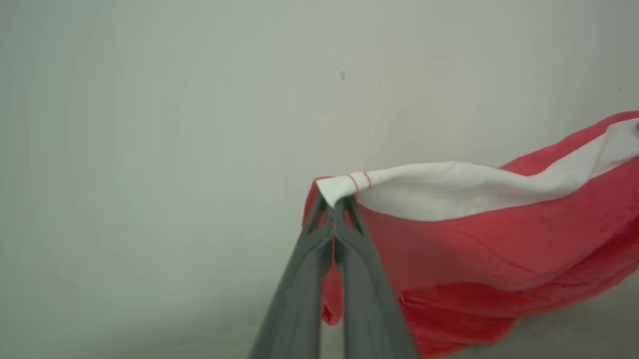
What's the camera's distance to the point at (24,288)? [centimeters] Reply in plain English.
The camera sees the point at (24,288) at a depth of 29.5 cm.

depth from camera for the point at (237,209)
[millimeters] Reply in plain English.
Looking through the camera, the point at (237,209) is about 337 mm away.

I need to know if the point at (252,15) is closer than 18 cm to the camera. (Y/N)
N.

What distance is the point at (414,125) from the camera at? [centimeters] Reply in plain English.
The range from the camera to the point at (414,125) is 37.1 cm.

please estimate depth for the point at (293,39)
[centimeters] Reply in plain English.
From where the picture was taken, the point at (293,39) is about 29.1 cm away.

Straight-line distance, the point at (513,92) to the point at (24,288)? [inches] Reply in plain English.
As the crow flies, the point at (513,92) to the point at (24,288) is 27.4 in.

